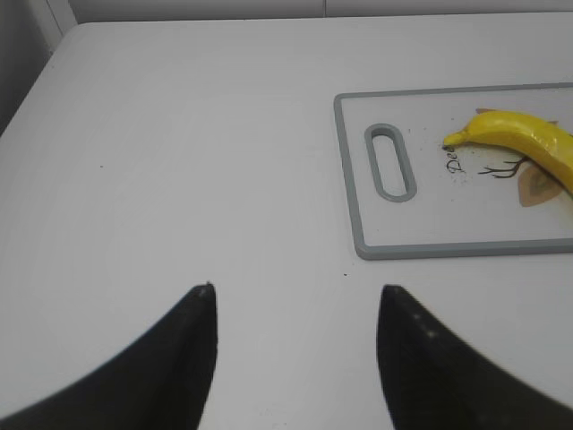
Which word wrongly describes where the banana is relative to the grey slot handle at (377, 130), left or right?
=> Left
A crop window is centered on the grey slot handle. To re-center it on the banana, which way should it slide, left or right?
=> Right
